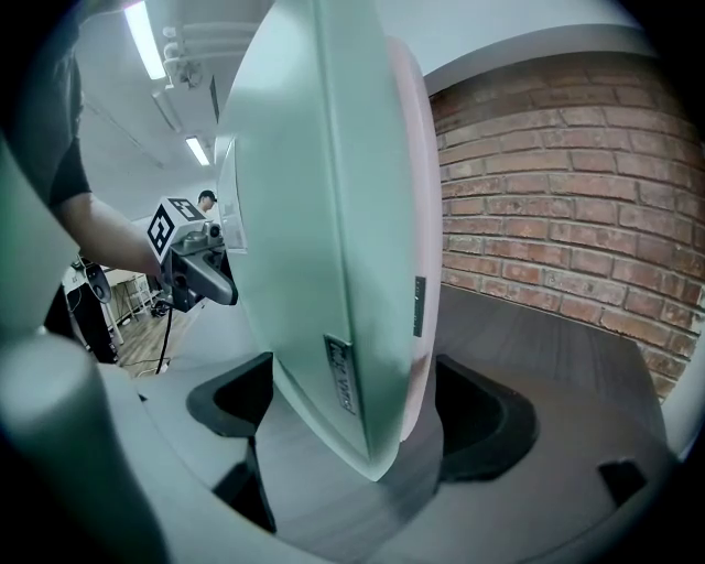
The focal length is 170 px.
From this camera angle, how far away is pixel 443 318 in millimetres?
352

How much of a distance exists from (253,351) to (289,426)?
0.179 metres

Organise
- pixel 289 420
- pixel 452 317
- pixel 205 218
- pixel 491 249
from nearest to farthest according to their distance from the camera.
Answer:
pixel 289 420
pixel 205 218
pixel 452 317
pixel 491 249

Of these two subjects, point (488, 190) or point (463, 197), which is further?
point (463, 197)

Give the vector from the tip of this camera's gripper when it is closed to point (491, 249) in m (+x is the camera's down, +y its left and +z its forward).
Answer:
(-0.133, -0.412, 0.296)

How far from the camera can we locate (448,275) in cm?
54.3

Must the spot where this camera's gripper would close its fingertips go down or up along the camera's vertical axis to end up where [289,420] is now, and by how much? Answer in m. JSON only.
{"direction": "down", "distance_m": 0.118}

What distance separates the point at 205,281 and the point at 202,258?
0.042 m

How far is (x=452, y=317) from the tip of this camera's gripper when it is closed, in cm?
34.5

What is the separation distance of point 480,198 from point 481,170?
87mm

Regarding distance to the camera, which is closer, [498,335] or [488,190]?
[498,335]

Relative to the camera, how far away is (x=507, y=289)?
0.378 m

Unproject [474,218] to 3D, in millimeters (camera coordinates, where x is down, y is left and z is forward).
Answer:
(-178, -369, 428)

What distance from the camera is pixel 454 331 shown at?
303 mm

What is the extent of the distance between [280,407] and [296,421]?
32 mm

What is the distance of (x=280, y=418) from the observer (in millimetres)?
157

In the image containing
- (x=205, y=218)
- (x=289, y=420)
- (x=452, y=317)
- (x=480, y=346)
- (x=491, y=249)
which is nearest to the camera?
(x=289, y=420)

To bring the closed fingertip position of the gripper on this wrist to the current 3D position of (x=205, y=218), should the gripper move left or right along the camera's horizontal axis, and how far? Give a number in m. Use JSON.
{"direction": "left", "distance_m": 0.216}

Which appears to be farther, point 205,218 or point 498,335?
point 498,335

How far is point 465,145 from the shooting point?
37.9 cm

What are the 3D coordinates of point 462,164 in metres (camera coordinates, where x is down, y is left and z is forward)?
(-0.354, -0.343, 0.411)

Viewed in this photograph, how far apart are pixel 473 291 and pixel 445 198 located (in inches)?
12.70

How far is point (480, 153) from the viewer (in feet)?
1.151

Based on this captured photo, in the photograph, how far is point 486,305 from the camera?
0.379m

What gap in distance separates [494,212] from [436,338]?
395 mm

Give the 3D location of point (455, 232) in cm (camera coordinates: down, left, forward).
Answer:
(-14.6, -33.9, 49.3)

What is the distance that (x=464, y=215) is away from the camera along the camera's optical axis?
0.454 m
